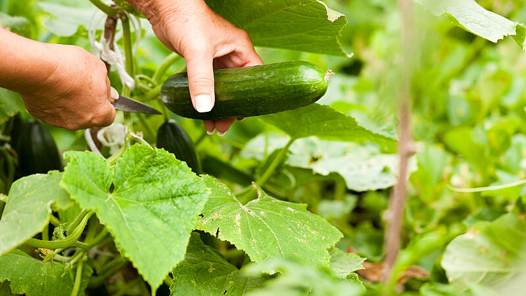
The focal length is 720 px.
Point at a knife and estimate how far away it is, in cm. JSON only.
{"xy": [133, 106], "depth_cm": 81.2}
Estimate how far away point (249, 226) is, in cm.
73.0
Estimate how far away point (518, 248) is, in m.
0.84
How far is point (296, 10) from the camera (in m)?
0.79
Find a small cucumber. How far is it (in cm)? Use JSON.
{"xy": [251, 90], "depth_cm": 74.9}
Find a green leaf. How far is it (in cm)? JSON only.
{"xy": [140, 203], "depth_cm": 66.3}
